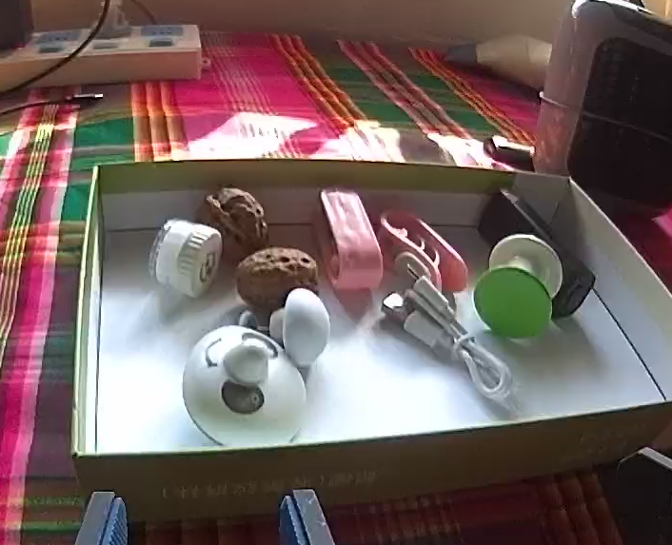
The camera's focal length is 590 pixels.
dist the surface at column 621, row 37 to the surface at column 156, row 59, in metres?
It comes to 0.307 metres.
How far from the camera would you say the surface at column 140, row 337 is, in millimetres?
200 millimetres.
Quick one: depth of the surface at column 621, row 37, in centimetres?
It's 29.2 centimetres away.
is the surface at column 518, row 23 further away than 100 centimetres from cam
No
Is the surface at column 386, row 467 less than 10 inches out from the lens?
Yes
